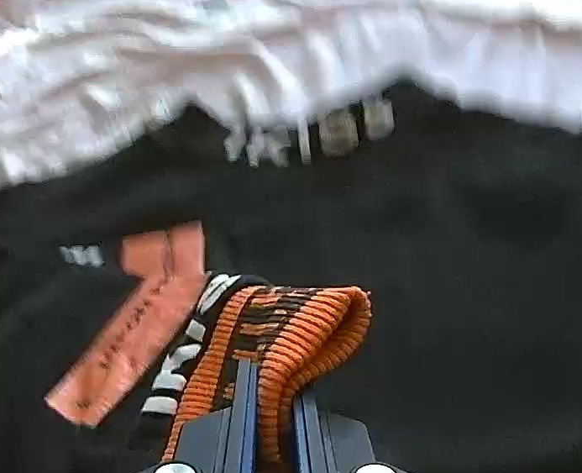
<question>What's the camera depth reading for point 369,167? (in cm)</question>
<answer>Point 369,167 sits about 25 centimetres away.</answer>
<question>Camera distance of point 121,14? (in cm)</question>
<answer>Depth: 49 centimetres.</answer>
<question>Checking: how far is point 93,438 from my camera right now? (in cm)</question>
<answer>Around 16 centimetres.</answer>
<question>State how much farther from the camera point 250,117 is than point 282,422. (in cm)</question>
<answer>Point 250,117 sits 22 centimetres further back.</answer>
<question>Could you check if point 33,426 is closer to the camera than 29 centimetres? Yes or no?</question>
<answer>Yes.</answer>
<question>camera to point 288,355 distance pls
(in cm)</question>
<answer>Estimated at 11 centimetres.</answer>
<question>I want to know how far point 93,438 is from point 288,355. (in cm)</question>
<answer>Looks like 10 centimetres.</answer>
